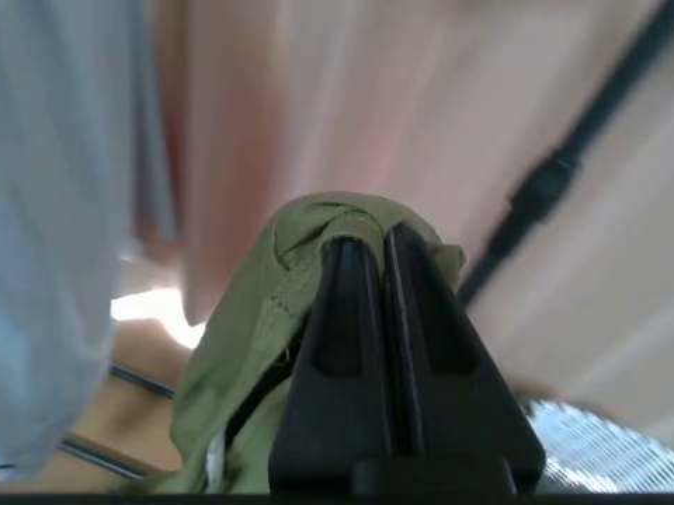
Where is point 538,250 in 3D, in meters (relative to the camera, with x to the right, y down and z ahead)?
(0.271, -0.003, 0.604)

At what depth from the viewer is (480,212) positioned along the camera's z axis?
23.28 inches

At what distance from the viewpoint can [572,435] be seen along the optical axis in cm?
59.6

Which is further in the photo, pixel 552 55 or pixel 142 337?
pixel 142 337

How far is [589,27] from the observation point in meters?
0.422

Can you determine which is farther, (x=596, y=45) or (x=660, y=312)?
(x=660, y=312)

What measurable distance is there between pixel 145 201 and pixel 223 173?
0.588ft

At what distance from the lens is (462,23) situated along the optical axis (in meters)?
0.454

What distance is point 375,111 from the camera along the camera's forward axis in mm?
548

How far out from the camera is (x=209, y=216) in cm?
77.6

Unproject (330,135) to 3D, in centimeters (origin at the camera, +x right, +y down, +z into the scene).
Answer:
(-0.7, -15.1, 59.0)

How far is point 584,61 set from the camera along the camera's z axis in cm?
44.2

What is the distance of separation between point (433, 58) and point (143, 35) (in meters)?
0.371

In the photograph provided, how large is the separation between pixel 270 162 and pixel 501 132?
31.6 centimetres

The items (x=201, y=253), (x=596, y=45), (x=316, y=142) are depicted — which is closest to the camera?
(x=596, y=45)

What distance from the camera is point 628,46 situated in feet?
1.282

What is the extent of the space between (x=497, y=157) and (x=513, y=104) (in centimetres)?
6.6

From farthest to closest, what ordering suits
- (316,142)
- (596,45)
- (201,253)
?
1. (201,253)
2. (316,142)
3. (596,45)

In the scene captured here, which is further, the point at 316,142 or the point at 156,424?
the point at 156,424

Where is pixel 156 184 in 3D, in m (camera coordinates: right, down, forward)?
(-0.296, -0.112, 0.752)

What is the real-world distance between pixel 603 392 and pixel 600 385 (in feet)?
0.060

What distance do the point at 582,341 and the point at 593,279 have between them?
0.129m

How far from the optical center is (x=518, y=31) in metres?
0.443
